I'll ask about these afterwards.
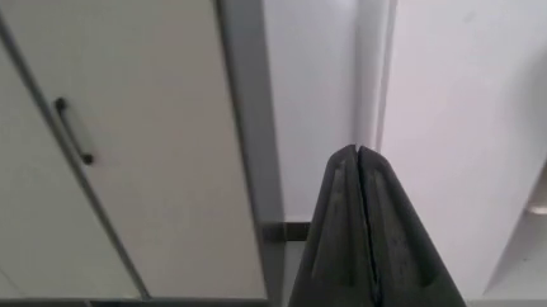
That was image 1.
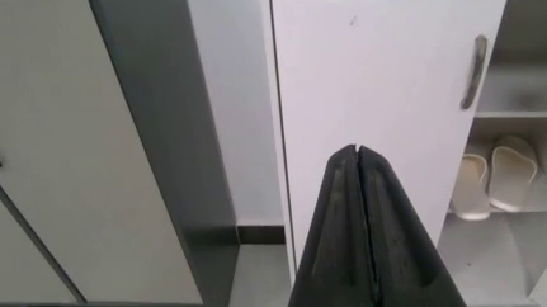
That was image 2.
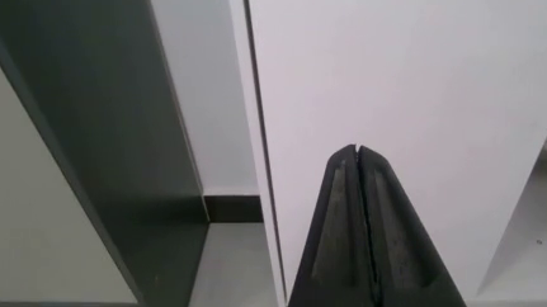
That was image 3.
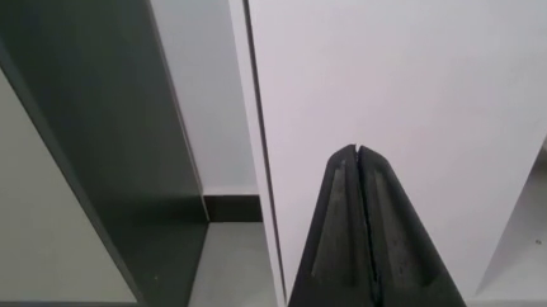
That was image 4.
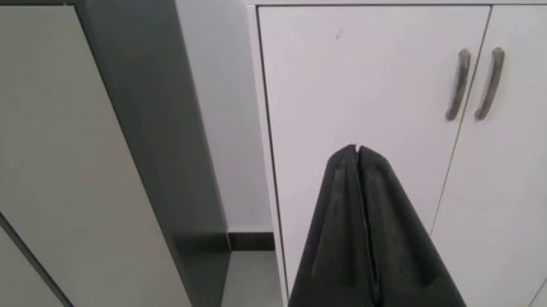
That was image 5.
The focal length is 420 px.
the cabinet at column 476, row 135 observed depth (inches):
20.1
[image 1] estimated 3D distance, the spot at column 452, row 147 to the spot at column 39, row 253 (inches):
28.0
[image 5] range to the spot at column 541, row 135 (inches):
19.7
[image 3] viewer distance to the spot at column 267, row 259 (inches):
29.7
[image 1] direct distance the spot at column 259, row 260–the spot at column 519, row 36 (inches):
20.6
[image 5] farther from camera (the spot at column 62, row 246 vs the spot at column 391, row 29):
spot at column 62, row 246
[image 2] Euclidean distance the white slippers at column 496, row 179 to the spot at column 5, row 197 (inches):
31.6
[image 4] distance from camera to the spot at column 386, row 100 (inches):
12.7
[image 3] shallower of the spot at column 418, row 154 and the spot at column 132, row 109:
spot at column 418, row 154
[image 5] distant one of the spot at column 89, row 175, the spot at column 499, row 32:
spot at column 89, row 175
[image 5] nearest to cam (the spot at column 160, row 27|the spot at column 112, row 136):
spot at column 112, row 136
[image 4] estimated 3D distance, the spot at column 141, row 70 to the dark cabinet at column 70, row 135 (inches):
6.6
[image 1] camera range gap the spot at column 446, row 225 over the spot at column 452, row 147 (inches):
4.1
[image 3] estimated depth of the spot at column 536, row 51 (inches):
11.2
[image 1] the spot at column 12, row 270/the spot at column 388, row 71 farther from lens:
spot at column 12, row 270
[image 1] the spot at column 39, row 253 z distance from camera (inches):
30.8
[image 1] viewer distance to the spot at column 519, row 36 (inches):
17.2
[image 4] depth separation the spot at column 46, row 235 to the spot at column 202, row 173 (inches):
11.5
